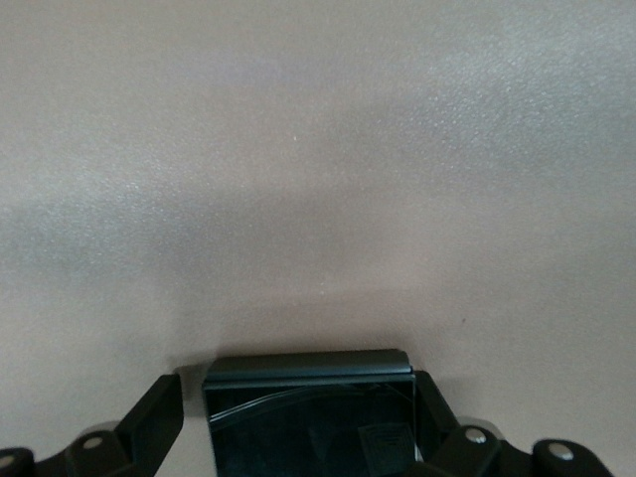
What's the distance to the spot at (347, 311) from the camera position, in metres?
0.136m

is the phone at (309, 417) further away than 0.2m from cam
No

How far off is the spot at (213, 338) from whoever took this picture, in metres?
0.140m

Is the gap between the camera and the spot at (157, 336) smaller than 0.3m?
Yes

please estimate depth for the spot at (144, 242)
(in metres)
0.135m

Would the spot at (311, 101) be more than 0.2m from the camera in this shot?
No

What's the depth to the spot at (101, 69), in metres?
0.125m

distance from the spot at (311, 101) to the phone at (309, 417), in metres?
0.103m

